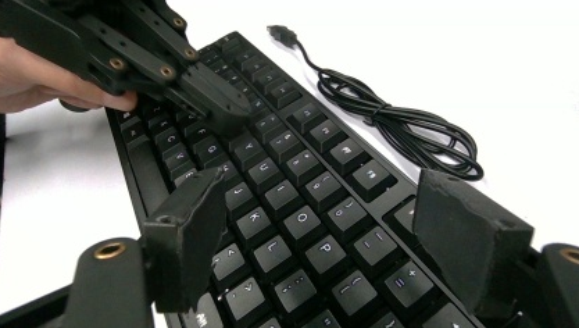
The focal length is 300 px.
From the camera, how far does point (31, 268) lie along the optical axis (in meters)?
0.179

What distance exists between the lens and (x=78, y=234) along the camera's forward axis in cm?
18.8

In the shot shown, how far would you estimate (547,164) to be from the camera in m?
0.155

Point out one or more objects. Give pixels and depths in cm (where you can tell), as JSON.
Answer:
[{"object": "loose USB plug", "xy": [281, 31], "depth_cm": 27.0}, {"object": "coiled cable", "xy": [404, 128]}, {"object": "keys", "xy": [288, 191], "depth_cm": 15.2}]

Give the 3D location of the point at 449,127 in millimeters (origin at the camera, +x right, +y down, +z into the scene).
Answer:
(89, -21, 168)

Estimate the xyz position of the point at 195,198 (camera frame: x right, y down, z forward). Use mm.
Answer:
(-23, 8, 75)

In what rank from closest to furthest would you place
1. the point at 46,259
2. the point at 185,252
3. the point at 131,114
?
1. the point at 185,252
2. the point at 46,259
3. the point at 131,114

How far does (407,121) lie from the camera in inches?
7.10

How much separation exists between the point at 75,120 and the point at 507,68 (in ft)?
1.116

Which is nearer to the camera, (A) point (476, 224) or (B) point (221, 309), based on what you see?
(A) point (476, 224)

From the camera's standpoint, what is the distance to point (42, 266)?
0.585 ft

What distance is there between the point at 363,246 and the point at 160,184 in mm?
120

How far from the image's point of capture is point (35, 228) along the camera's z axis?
0.197m

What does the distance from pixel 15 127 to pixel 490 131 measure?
0.382 m

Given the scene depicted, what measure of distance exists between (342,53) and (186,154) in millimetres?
150

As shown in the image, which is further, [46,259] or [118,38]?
[46,259]

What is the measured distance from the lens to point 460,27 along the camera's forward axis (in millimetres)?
238

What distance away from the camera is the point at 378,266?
0.122 metres
